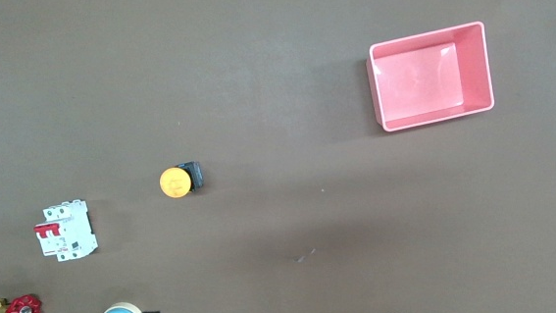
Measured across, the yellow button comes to 3.8 centimetres.
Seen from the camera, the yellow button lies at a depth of 47.9 centimetres.
